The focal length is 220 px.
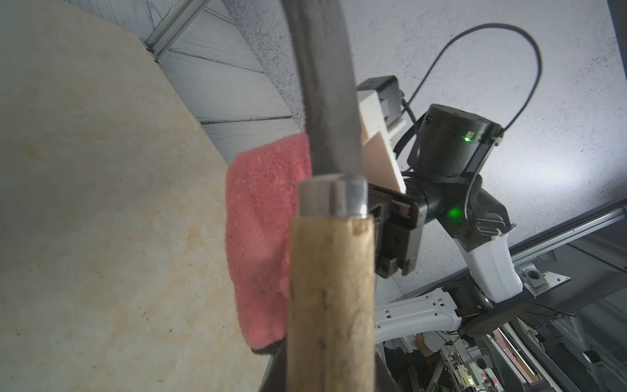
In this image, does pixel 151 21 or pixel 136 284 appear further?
pixel 151 21

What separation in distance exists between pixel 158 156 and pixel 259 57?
0.357 meters

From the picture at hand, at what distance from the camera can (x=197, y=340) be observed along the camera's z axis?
31.3 cm

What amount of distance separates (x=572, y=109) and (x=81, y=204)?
958 millimetres

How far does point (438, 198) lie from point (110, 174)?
0.439m

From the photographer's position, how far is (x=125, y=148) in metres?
0.351

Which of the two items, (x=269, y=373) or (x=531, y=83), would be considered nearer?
(x=269, y=373)

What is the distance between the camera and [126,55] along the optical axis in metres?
0.454

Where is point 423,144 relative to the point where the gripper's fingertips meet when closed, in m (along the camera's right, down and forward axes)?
(0.110, -0.113, 0.141)

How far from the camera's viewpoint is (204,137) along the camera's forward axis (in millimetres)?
564

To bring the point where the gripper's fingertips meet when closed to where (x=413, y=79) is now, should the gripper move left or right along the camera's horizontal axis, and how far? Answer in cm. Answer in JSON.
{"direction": "right", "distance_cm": 23.5}

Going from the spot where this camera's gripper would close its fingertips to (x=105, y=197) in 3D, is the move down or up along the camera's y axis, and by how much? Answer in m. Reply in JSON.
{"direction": "up", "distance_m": 0.063}

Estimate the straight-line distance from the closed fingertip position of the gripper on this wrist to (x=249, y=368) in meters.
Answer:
0.358

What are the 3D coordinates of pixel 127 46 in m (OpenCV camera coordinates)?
(-0.413, -0.322, 0.468)

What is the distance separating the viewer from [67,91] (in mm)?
316

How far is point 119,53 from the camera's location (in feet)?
1.439

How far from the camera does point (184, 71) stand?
588mm

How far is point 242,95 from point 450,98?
54.5 centimetres

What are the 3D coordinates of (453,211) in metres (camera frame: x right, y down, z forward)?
(0.160, 0.004, 0.264)

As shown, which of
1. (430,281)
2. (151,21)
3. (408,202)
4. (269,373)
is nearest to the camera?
(269,373)

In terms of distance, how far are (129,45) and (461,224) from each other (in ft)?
2.343

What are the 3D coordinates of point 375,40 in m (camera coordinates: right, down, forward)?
(0.135, -0.385, 0.539)

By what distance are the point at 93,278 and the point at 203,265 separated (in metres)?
0.145

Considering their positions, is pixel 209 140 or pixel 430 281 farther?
pixel 430 281

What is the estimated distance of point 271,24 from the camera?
550mm

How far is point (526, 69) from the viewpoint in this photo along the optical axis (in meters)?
0.515

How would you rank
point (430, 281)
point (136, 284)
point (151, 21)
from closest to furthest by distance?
1. point (136, 284)
2. point (151, 21)
3. point (430, 281)
